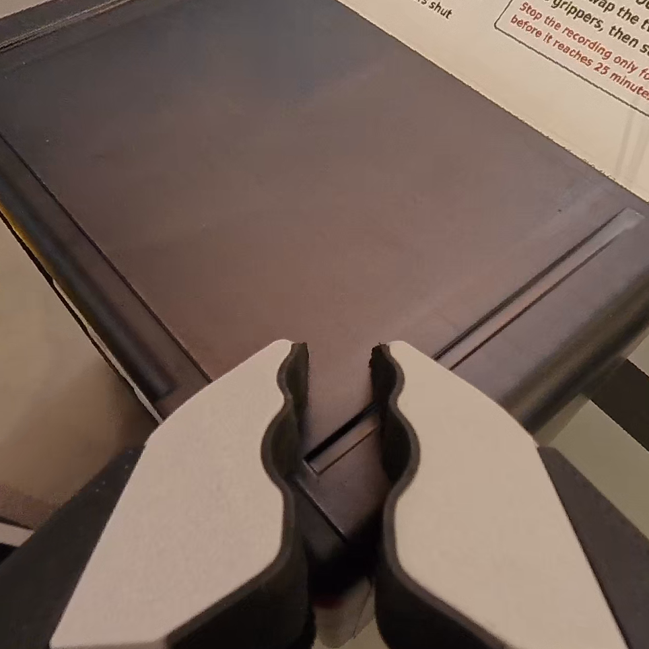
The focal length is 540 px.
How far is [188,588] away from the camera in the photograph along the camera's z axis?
0.216 ft

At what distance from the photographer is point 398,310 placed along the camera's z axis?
0.155 metres

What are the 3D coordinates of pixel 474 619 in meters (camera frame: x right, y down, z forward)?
(0.018, 0.036, 0.061)

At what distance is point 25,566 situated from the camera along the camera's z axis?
0.069 metres

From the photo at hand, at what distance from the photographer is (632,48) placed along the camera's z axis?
0.236 meters

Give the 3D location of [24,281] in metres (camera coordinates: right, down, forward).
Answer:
(-0.237, -0.028, 0.445)

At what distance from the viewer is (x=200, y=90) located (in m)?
0.212

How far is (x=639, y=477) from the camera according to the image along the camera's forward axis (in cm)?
34.1

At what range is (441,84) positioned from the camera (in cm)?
21.4

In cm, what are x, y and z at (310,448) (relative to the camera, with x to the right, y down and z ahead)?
(-0.3, 3.2, 13.1)

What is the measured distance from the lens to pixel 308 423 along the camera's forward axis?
0.135 metres

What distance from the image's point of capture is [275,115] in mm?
205
